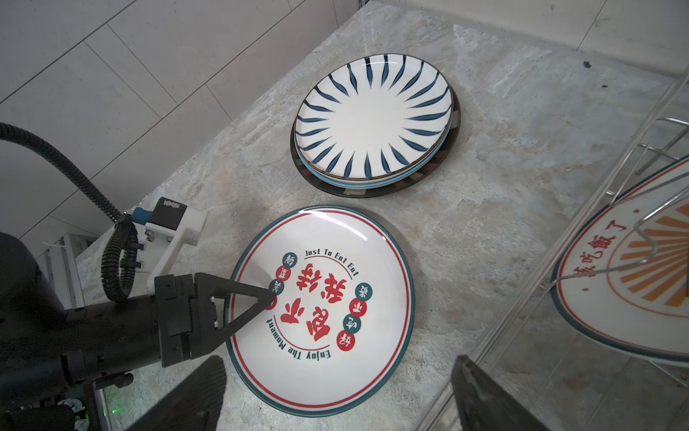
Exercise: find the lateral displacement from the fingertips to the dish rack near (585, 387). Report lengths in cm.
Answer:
Right 20.6 cm.
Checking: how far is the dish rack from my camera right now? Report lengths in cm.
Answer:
19.4 cm.
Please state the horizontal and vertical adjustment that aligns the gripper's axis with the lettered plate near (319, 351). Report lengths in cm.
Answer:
Left 1.0 cm; down 12.7 cm.
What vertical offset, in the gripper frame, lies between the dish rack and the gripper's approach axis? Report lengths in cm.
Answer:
Down 10.2 cm.
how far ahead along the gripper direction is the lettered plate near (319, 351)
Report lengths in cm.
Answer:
11.0 cm.
